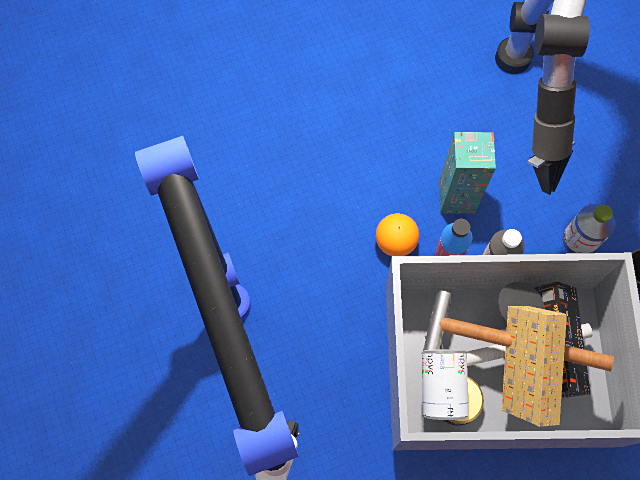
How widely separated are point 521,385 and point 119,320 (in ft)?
2.402

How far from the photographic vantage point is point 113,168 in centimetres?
151.3

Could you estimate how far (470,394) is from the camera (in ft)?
4.282

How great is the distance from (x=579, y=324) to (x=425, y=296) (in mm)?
276

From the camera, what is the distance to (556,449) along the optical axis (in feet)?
4.289

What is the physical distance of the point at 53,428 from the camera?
52.54 inches

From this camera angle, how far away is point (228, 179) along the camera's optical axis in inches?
59.04

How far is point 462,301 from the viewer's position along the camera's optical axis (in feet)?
4.594

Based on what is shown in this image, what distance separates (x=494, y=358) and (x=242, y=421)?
23.71 inches

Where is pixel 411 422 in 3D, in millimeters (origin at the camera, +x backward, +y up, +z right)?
(-1325, -323, 162)

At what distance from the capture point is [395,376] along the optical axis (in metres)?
1.229

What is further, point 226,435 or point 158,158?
point 226,435

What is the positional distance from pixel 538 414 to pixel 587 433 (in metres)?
0.076

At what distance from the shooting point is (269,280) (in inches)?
56.07

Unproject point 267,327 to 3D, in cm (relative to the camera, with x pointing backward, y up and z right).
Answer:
(-139.2, -16.3, -9.8)

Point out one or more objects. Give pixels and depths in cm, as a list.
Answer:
- hammer [495,335]: 125.5 cm
- box [534,365]: 119.2 cm

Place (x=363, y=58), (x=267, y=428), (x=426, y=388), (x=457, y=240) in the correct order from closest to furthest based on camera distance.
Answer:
(x=267, y=428) → (x=426, y=388) → (x=457, y=240) → (x=363, y=58)
